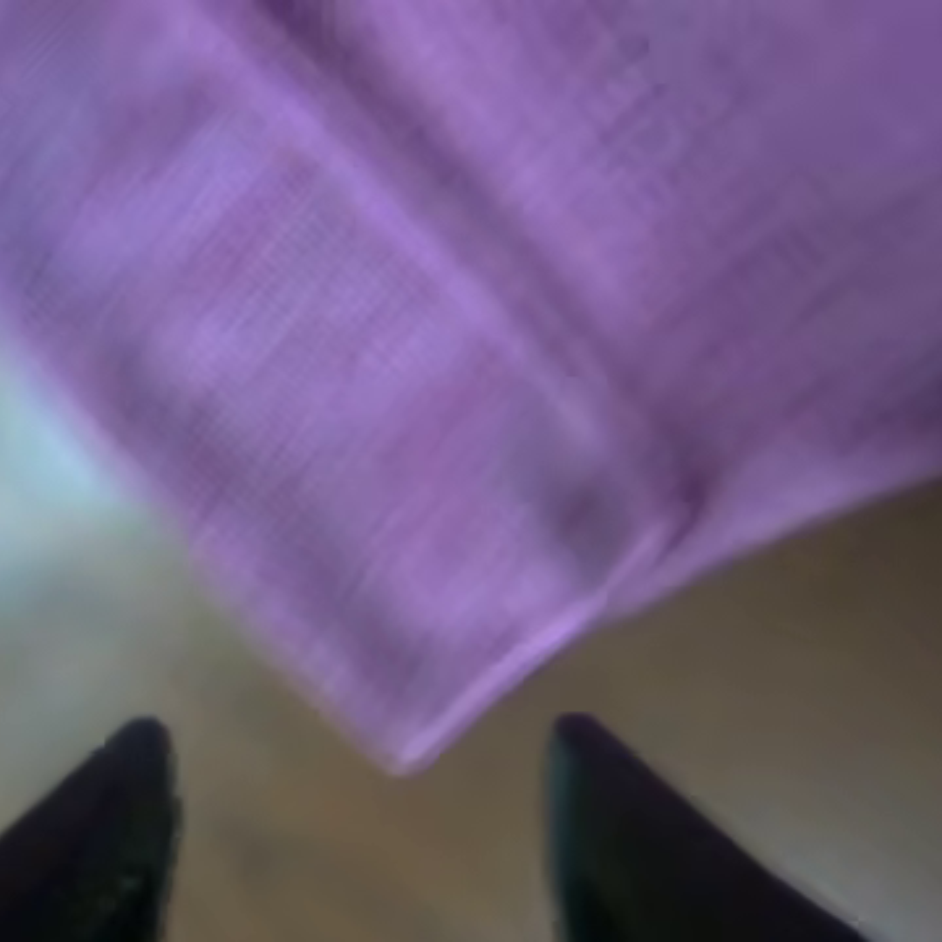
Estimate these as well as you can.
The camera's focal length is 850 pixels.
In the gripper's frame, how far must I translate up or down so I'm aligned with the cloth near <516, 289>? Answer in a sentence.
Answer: The TCP, moving up or down in the gripper frame to center on the cloth near <516, 289>, needs to go 4.0 centimeters up.
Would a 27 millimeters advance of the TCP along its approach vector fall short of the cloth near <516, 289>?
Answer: Yes
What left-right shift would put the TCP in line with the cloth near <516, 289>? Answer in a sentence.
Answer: Relative to the jaws, the side-to-side position of the cloth near <516, 289> is 2.7 centimeters right.
